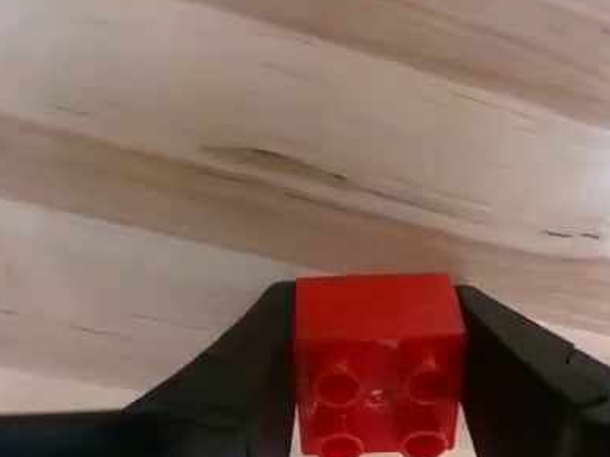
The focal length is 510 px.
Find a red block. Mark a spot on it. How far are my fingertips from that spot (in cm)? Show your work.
Where the fingertips would meet: pixel (382, 307), depth ~ 10.9 cm
Red block: pixel (379, 364), depth ~ 8.9 cm
Forward = object depth - fingertip depth = 8.9 - 10.9 = -2.0 cm
Right of the fingertips ~ -0.2 cm
Down from the fingertips ~ 0.7 cm
Straight-line distance = sqrt(forward**2 + right**2 + down**2) = sqrt((-2.0)**2 + (-0.2)**2 + 0.7**2) = 2.1 cm
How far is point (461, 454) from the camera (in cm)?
14.0
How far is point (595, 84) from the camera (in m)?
0.093
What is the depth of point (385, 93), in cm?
9.2
